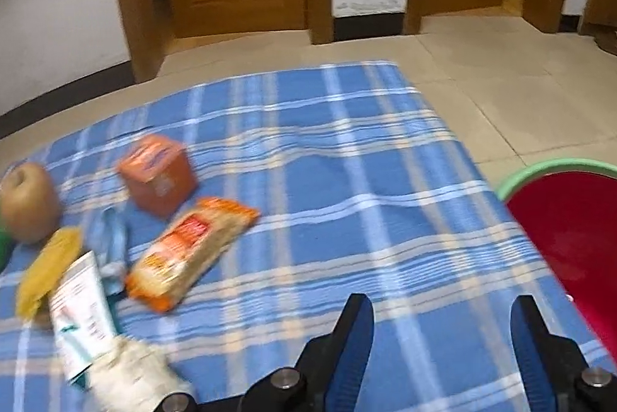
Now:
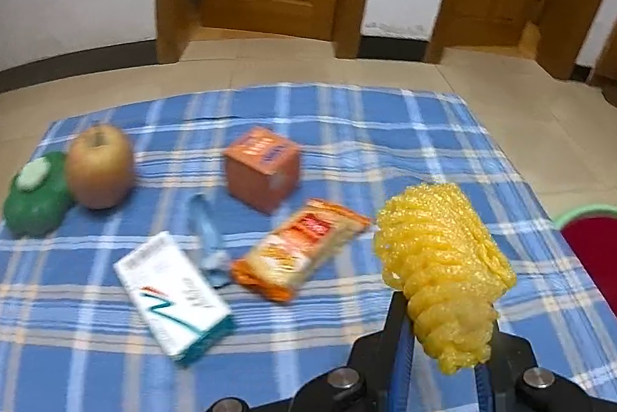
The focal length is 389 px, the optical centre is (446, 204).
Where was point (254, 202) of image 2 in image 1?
[156, 210]
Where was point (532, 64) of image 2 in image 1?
[518, 20]
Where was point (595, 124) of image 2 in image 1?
[590, 73]
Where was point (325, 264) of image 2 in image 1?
[211, 266]
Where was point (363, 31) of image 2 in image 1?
[335, 13]
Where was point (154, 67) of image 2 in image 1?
[131, 88]
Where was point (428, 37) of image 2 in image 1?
[403, 9]
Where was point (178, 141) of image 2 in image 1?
[101, 161]
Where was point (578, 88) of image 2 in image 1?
[569, 39]
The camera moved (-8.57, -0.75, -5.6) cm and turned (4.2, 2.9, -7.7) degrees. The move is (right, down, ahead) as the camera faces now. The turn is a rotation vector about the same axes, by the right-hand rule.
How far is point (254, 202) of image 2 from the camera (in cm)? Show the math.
In image 1: (156, 210)
Lens distortion: too large to triangulate
Depth ≈ 27.9 cm
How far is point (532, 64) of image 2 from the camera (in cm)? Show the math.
In image 1: (518, 20)
Lens distortion: too large to triangulate
Depth ≈ 236.1 cm
